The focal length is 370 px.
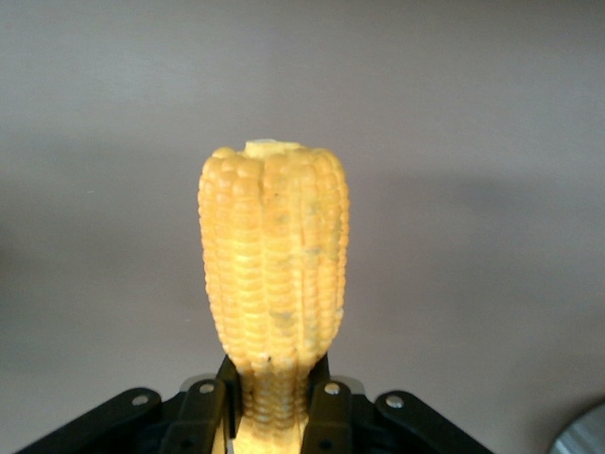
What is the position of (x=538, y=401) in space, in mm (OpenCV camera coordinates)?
(268, 198, 416)

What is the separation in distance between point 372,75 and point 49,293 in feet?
1.381

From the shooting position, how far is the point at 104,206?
0.380 metres

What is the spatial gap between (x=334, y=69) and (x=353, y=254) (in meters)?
0.179

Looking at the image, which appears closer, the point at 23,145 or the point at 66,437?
the point at 66,437

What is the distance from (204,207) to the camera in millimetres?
114

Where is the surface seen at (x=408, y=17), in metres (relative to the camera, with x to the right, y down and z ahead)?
(0.090, -0.183, 0.314)

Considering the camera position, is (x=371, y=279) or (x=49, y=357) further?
(x=49, y=357)

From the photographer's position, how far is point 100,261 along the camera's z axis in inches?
15.71

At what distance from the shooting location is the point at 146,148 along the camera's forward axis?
36.1cm

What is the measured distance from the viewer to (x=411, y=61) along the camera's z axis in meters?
0.324

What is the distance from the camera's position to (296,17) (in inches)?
12.57

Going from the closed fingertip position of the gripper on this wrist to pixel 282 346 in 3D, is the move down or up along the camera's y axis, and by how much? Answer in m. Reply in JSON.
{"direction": "up", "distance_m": 0.020}

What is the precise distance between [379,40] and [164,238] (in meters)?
0.285

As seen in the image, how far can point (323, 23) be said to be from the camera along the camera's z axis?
0.319 metres

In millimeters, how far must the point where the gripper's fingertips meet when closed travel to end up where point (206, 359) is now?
298

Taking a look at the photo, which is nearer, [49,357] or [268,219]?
[268,219]

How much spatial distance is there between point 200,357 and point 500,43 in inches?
17.37

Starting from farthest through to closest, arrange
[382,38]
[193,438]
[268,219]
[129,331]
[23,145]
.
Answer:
1. [129,331]
2. [23,145]
3. [382,38]
4. [268,219]
5. [193,438]

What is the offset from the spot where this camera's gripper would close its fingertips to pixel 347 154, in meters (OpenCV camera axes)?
(0.051, -0.130, 0.186)

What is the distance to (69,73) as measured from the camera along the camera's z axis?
0.345m

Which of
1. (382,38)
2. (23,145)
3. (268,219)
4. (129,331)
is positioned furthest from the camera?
(129,331)

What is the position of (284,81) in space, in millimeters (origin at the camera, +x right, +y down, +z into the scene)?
(-19, -135, 335)

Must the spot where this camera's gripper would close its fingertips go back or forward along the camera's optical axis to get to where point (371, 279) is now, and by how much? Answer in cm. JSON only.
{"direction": "forward", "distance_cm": 22.1}

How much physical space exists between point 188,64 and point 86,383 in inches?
15.56

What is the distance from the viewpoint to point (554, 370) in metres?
0.403

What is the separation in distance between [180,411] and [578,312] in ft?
1.403
